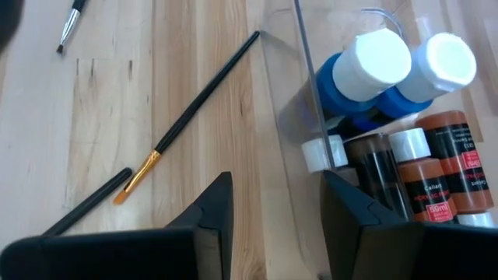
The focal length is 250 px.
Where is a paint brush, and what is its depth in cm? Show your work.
Position in the image: (189, 113)
Edges: (115, 204), (255, 31)
Size in the image = √((255 − 115)² + (204 − 31)²) = 223 px
Real size ≈ 17.4 cm
Depth = focal length × real size ÷ size in the image = 250 × 17.4 ÷ 223 = 19.5 cm
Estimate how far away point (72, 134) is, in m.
0.173
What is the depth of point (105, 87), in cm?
18.4
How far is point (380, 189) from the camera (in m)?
0.173
